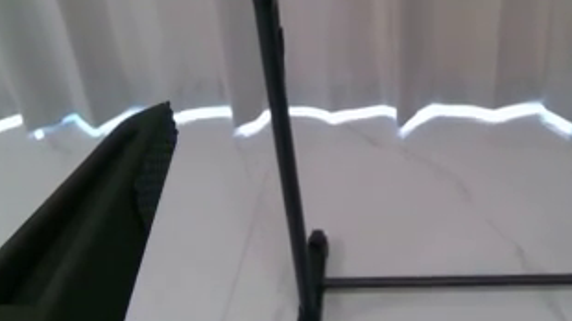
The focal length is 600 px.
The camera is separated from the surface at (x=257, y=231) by 1226 millimeters.
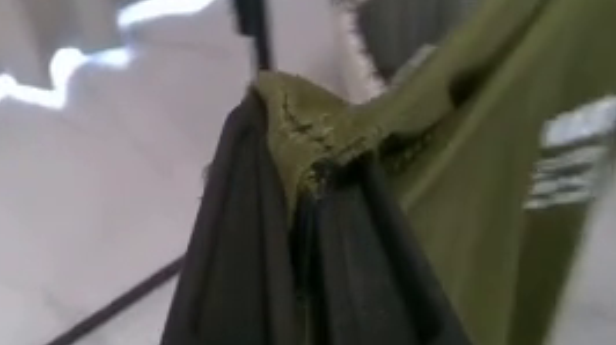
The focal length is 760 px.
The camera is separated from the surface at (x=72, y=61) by 1506 millimeters.
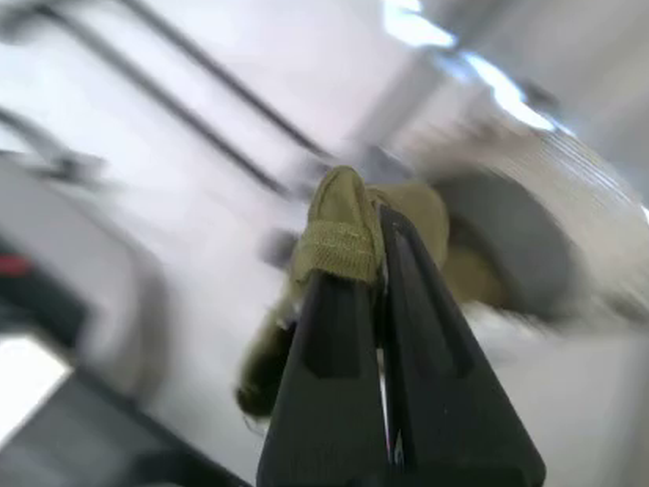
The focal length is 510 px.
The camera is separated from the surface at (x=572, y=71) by 1306 millimeters.
